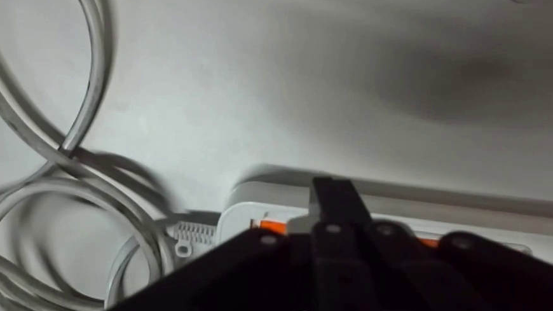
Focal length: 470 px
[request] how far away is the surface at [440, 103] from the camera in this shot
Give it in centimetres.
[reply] 27.7 centimetres
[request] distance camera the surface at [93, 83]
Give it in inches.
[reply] 10.9 inches
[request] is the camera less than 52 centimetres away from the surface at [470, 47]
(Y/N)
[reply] Y
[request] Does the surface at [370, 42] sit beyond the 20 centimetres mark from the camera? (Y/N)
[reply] Y
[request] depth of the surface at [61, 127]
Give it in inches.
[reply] 11.6 inches
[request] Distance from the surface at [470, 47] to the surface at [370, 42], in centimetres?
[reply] 5.5 centimetres
